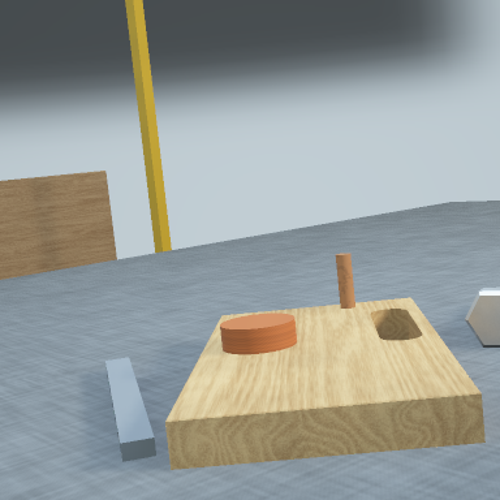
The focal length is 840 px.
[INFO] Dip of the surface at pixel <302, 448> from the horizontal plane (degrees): 90 deg
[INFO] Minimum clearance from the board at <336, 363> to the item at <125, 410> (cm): 0.9 cm
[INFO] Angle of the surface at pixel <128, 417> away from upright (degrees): 90 deg
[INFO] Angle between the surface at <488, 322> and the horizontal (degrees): 90 deg
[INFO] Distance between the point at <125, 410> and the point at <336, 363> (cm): 9.8 cm
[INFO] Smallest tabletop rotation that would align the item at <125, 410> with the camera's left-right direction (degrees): 78 deg
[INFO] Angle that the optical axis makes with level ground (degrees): 6 deg
